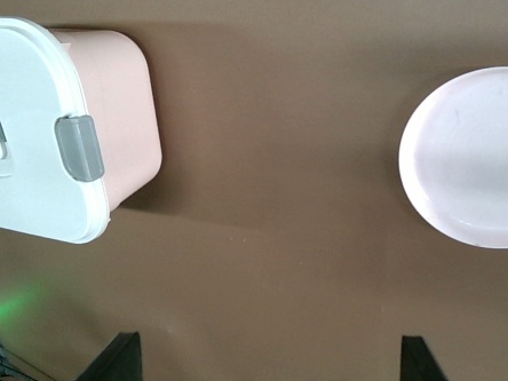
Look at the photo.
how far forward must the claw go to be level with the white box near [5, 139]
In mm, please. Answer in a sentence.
Along the gripper's pointing direction, the white box near [5, 139] lies ahead of the fingertips by 307mm.
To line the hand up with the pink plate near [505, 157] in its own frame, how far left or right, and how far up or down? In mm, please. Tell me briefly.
Shift 208mm to the right and 55mm up.
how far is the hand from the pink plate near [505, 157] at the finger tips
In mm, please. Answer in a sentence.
Distance from the claw tips to the pink plate near [505, 157] is estimated at 348mm.
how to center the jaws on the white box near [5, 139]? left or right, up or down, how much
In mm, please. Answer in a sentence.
Getting the TCP in line with the white box near [5, 139] takes 299mm to the left and 73mm up.
